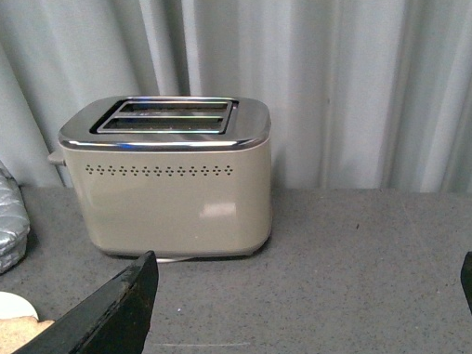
**Question:** Is the gripper to the left of the toaster in the image? (Y/N)
**Answer:** N

**Question:** Along the gripper's pointing direction, how far is the fingertip plane from the toaster?
**Answer:** 29.1 centimetres

